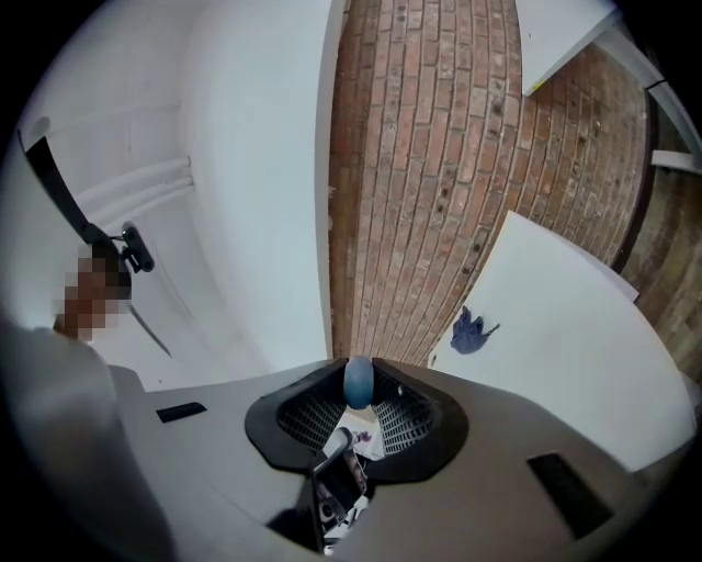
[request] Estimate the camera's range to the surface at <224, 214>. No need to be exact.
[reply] About 35 inches.
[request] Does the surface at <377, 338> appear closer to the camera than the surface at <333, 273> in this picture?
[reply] No.
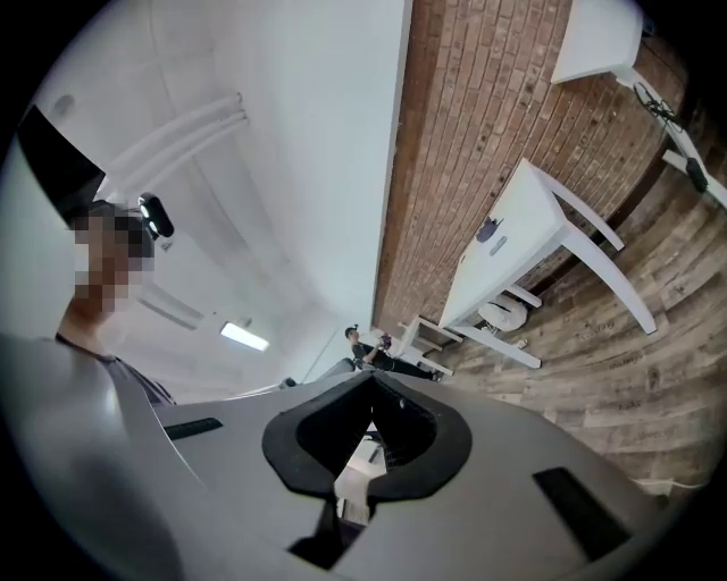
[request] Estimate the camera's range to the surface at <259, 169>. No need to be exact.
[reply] About 53 inches.
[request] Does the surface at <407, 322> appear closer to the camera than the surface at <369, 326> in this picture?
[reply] Yes.
